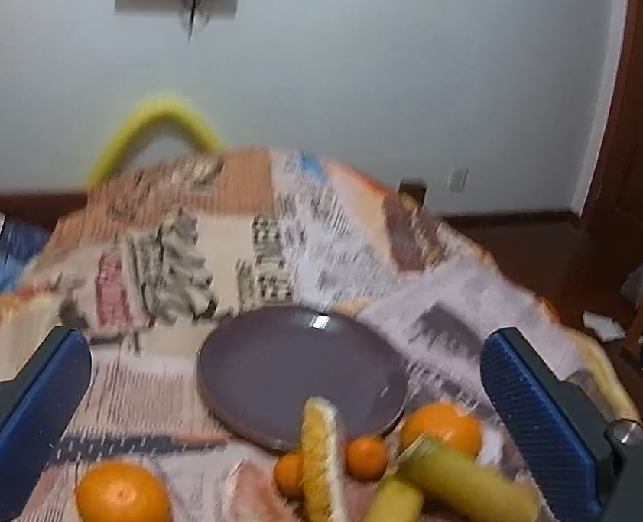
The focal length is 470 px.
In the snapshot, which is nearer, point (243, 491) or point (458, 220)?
point (243, 491)

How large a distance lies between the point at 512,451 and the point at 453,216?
6.156 ft

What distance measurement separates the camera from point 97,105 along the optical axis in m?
1.421

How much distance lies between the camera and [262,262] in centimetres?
64.5

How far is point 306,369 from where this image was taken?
17.74 inches

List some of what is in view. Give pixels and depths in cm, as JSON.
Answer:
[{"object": "empty plate", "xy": [285, 369], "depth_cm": 44.6}, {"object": "worktop", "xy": [163, 270], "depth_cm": 57.3}]

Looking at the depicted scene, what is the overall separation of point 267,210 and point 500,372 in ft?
2.191

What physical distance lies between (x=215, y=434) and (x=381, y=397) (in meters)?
0.155

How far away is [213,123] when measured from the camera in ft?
5.213

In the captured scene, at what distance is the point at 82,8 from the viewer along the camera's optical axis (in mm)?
1238

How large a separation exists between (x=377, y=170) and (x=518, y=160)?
772 millimetres

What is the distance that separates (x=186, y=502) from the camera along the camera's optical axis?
29.5 centimetres

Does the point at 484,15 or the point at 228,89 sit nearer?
the point at 228,89

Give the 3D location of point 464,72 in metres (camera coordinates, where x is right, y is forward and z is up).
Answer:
(0.607, 1.779, 0.761)

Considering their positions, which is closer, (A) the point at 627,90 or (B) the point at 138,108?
(B) the point at 138,108

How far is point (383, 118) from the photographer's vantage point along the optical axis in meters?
1.780

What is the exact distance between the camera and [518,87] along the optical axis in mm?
1897

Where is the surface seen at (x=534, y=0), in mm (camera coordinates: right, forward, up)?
(972, 1694, 1109)
